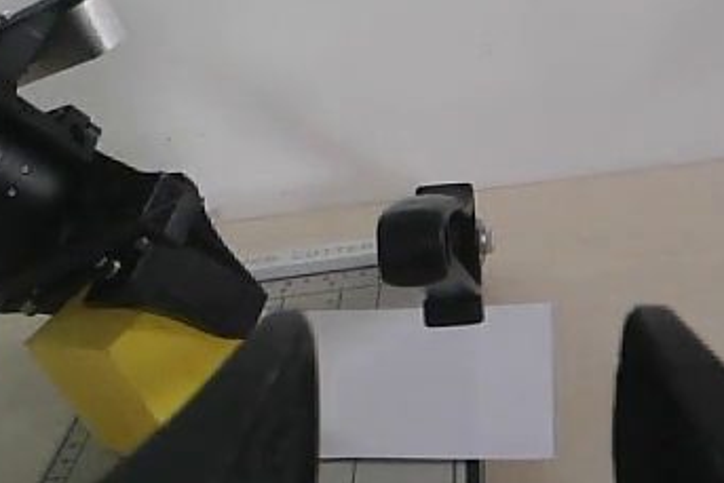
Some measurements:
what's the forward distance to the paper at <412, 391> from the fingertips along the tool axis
Looks like 28.2 centimeters.

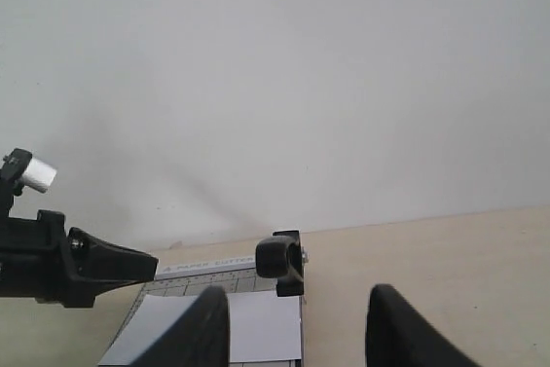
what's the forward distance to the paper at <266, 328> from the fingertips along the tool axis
Looks like 27.7 centimeters.

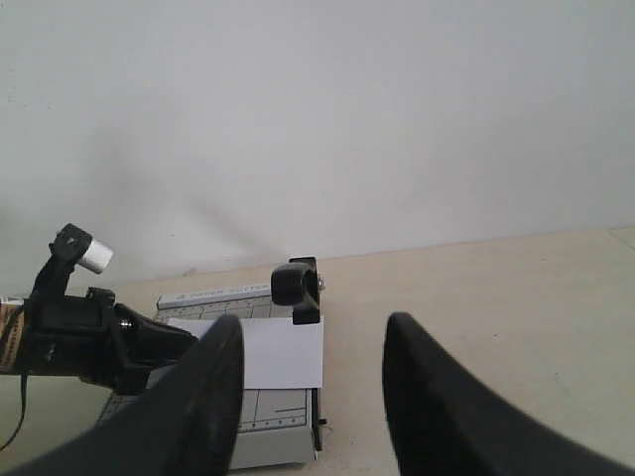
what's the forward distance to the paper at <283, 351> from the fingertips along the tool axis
Looks like 28.7 centimeters.

